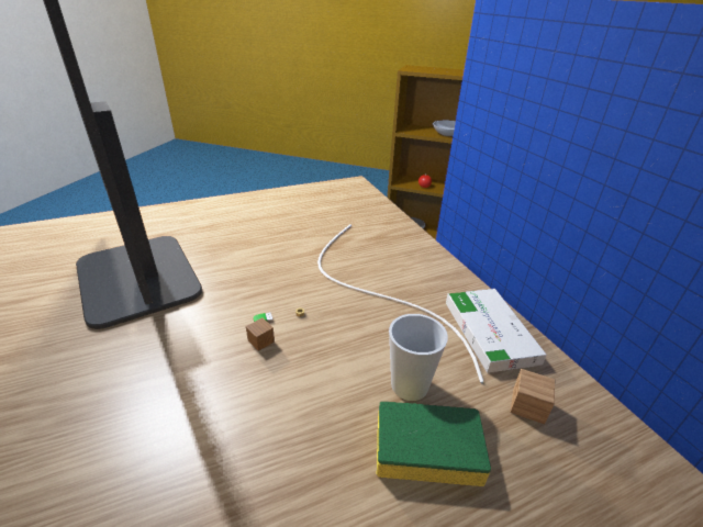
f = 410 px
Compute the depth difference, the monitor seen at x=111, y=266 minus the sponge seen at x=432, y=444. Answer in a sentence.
In this image, the monitor seen at x=111, y=266 is behind the sponge seen at x=432, y=444 by roughly 285 mm.
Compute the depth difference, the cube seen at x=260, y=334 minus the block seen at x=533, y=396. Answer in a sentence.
In this image, the cube seen at x=260, y=334 is behind the block seen at x=533, y=396 by roughly 88 mm.
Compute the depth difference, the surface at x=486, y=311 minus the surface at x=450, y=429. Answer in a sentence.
In this image, the surface at x=486, y=311 is behind the surface at x=450, y=429 by roughly 181 mm.
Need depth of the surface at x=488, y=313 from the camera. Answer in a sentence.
In camera coordinates, the surface at x=488, y=313 has a depth of 619 mm.
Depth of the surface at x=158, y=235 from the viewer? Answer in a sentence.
Relative to the camera, the surface at x=158, y=235 sits at a depth of 822 mm.
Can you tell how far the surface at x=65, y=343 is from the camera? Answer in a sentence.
The surface at x=65, y=343 lies at roughly 574 mm from the camera.
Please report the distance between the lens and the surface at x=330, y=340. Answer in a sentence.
The surface at x=330, y=340 lies at roughly 592 mm from the camera.
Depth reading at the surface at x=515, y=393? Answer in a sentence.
Seen from the camera, the surface at x=515, y=393 lies at a depth of 495 mm.
